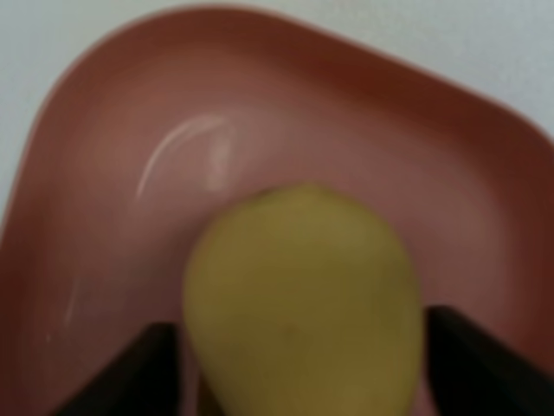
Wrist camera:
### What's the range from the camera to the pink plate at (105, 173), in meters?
0.150 m

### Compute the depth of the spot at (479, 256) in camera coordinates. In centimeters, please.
14.8 cm

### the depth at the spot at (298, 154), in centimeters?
14.7 cm

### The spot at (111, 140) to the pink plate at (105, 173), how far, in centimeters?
1.0 cm

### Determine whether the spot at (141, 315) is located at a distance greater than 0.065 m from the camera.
yes

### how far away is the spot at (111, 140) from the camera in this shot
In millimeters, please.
149 mm

